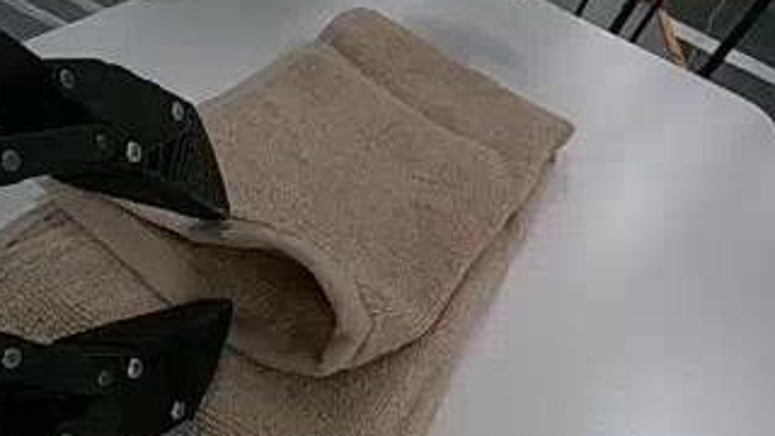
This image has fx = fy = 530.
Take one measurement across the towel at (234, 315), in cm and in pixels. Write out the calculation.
Real size ≈ 17.4 cm
Edges: (22, 215), (432, 409)
Size in pixels = sqrt((432 - 22)^2 + (409 - 215)^2) = 454 px
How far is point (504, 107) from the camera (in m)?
0.355
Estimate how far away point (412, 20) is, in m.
0.470
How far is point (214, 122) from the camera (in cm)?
26.5
